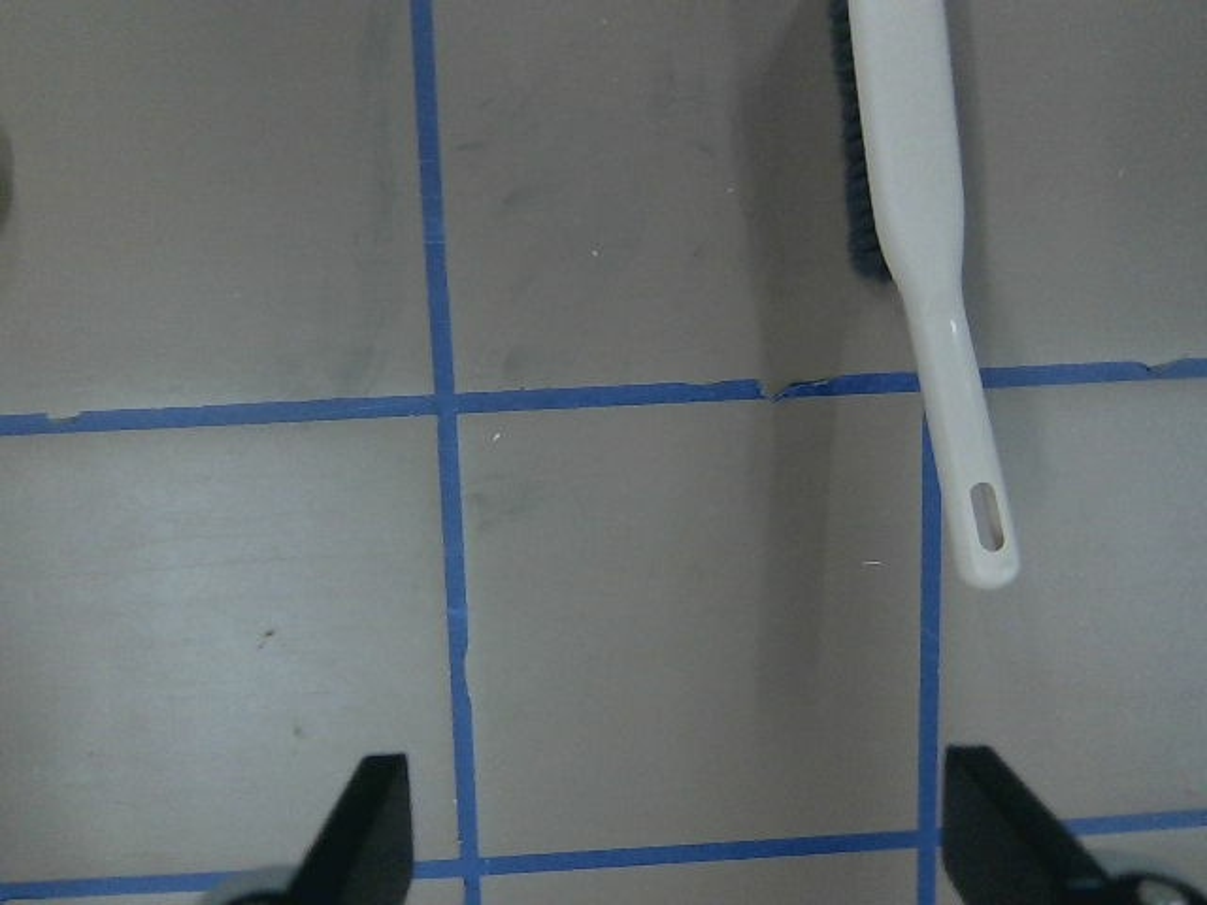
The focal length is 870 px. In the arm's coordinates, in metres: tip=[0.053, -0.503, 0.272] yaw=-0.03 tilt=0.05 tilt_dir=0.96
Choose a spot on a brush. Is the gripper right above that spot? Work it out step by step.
Brush: at (915, 227)
Where the gripper would land: (620, 540)
Error right in the picture ≈ 0.123 m
Error up in the picture ≈ 0.141 m
Picture right, in the arm's axes = (cos(yaw), sin(yaw)) = (cos(-0.03), sin(-0.03)) = (1.000, -0.030)
Picture up, in the arm's axes = (-sin(yaw), cos(yaw)) = (0.030, 1.000)
Move = error right × picture right + error up × picture up = 0.123 × (1.000, -0.030) + 0.141 × (0.030, 1.000) = (0.127, 0.137) m
New position = tip + move = (0.053, -0.503) + (0.127, 0.137) = (0.180, -0.366) m
Length of the move = √(0.127² + 0.137²) = 0.187 m
Lined up (within 0.02 m)? 0.187 ≥ 0.02, so no
